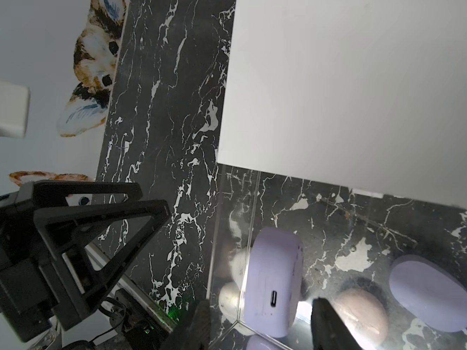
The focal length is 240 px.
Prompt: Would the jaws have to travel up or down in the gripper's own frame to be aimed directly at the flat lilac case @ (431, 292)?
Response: down

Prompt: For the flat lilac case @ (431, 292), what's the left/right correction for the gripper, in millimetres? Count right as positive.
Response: 134

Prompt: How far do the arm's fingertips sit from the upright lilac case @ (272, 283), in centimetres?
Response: 7.6

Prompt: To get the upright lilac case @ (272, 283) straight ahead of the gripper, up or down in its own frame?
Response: down

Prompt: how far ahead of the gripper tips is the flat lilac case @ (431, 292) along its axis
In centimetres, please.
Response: 6.8

